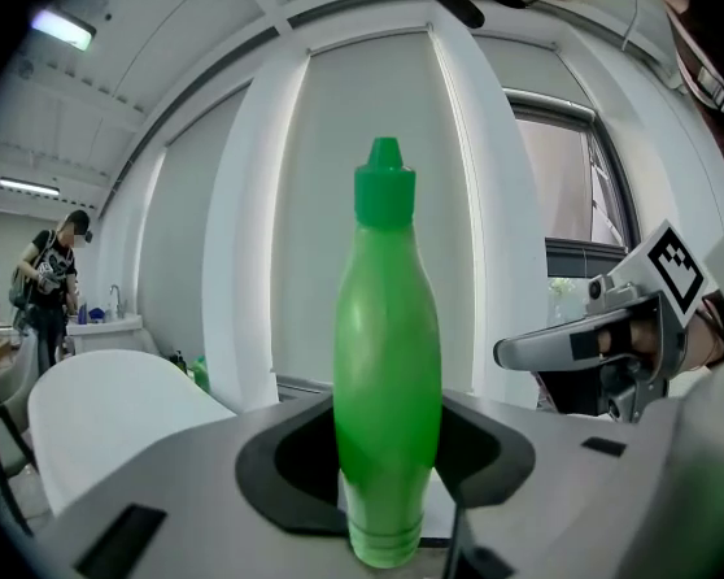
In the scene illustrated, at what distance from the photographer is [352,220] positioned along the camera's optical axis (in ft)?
2.201

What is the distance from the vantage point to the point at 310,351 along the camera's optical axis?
69.7 centimetres

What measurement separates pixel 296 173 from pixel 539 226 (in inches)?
34.26

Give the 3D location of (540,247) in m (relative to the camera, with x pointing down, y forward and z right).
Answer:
(-0.096, 0.324, 0.385)

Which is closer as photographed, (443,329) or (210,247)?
(443,329)

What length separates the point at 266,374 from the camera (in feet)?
2.365

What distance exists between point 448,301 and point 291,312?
1.837ft

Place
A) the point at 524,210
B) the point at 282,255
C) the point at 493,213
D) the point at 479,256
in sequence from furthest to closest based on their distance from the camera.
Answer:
the point at 282,255 → the point at 479,256 → the point at 493,213 → the point at 524,210

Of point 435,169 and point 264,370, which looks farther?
point 264,370

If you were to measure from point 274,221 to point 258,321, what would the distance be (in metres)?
0.409

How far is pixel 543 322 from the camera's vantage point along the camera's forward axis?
0.317m

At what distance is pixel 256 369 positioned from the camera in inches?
26.61

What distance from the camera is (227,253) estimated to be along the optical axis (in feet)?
2.045

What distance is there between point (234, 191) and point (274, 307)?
472 mm

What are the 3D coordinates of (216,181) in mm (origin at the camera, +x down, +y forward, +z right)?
(-457, 679, -624)

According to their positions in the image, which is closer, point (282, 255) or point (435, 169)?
point (435, 169)

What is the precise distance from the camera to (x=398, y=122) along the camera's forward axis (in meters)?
0.633

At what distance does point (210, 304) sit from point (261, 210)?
40.2 cm

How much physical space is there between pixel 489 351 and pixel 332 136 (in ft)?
3.214

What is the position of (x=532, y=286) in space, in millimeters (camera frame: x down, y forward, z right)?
(-10, 328, 360)

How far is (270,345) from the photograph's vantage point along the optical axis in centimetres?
75.3

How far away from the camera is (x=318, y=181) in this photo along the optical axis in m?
0.720

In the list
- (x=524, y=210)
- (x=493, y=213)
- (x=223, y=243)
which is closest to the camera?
(x=524, y=210)
